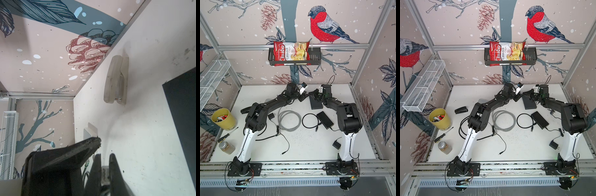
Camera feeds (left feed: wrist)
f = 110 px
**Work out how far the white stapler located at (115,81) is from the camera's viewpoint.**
about 238 millimeters

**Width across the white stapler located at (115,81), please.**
about 49 millimeters

